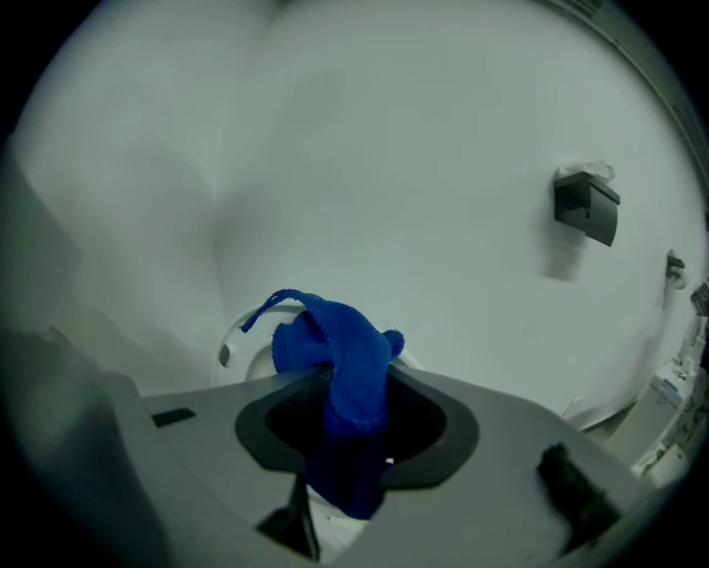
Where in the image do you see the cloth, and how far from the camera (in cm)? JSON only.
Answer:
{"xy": [339, 361], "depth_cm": 9.6}

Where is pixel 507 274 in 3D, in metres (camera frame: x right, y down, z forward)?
(0.344, -0.020, 0.303)

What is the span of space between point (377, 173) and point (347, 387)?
1.338 ft

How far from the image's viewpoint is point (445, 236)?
331 millimetres

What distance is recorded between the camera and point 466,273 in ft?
1.091

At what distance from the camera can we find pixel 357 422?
0.261 feet

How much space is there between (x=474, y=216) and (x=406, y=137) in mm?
240

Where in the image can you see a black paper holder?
(584, 206)

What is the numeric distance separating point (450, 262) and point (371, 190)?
0.241m

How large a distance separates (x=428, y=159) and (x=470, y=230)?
0.600 feet

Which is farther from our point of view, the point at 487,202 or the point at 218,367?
the point at 487,202

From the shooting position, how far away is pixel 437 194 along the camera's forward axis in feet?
1.044

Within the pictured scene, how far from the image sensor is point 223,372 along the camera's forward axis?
0.189 meters

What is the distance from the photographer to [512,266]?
0.973 ft

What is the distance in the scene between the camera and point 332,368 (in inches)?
3.69

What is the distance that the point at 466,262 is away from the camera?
0.328 metres

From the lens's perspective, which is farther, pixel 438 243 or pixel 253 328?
pixel 438 243

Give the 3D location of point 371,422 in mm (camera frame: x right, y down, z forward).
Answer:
(9, 80, 80)
